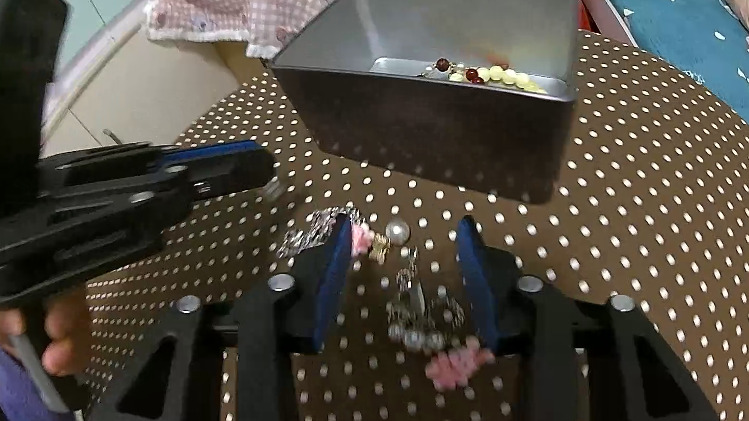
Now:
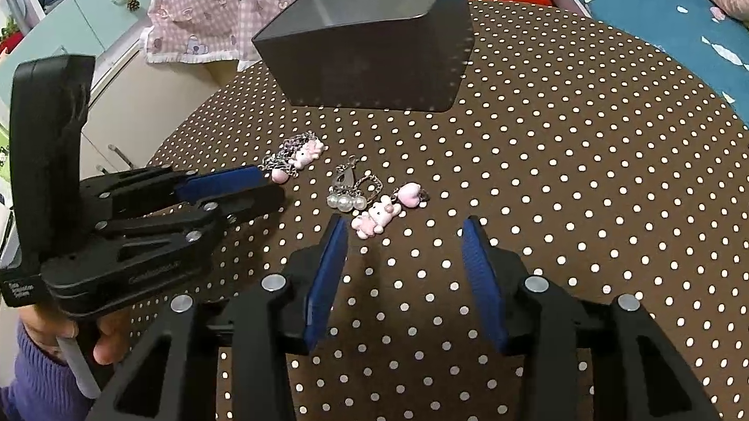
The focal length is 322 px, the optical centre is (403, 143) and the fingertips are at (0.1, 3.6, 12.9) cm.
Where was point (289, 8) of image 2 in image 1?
[323, 14]
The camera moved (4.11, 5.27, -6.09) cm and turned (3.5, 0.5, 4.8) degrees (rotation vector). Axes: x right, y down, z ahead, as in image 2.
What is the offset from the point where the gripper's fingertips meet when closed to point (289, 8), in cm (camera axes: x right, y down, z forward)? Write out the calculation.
Match in image 1: (323, 14)
Lens distortion: too large to triangulate
Estimated depth ≈ 24.3 cm
Right of the camera ≈ -9.7 cm
Down from the camera ≈ -11.4 cm
Offset = (right, down, depth) − fingertips = (-9.7, -11.4, 24.3) − (0.1, 3.6, 12.9) = (-9.8, -15.0, 11.4) cm
Between the fingers? no
